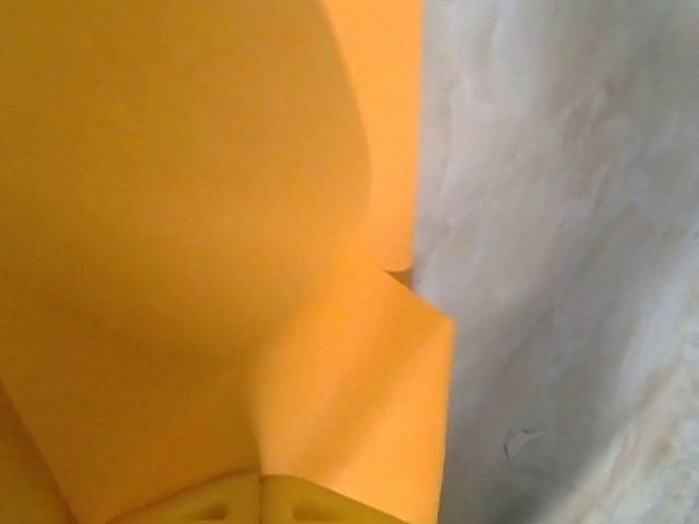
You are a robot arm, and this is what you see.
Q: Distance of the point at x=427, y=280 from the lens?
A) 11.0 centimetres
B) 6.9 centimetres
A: A
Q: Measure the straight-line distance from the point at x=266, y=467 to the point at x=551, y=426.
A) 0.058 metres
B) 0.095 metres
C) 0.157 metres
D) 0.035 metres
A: B
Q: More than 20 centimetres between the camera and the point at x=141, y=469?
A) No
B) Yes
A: A
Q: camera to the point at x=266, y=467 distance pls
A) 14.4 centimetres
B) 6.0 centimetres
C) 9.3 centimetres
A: C
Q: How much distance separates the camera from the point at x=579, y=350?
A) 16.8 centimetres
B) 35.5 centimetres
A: A
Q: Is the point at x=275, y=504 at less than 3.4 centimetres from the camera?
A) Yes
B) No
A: B
